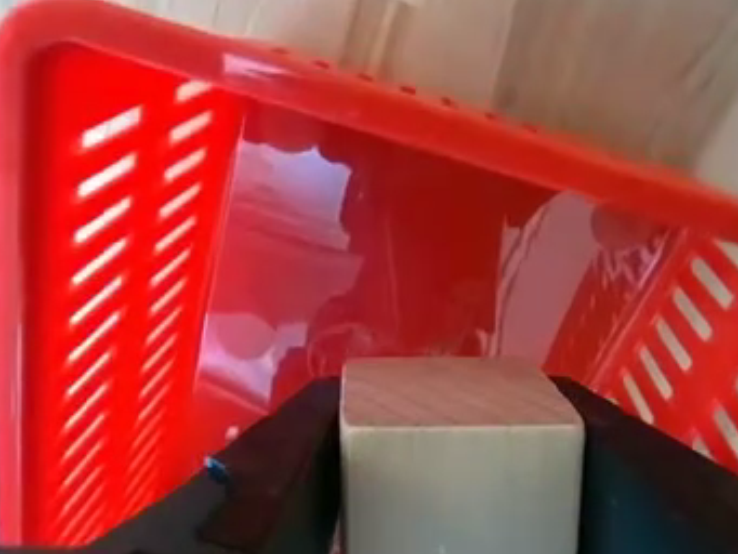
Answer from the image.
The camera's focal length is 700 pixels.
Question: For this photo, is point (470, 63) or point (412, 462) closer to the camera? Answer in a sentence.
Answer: Comparing point (470, 63) with point (412, 462), the nearer to the camera is point (412, 462).

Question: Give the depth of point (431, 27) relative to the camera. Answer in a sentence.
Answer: The camera is separated from point (431, 27) by 12.2 centimeters.

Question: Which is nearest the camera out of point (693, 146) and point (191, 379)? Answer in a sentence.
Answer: Of point (693, 146) and point (191, 379), the lower depth value goes to point (693, 146).

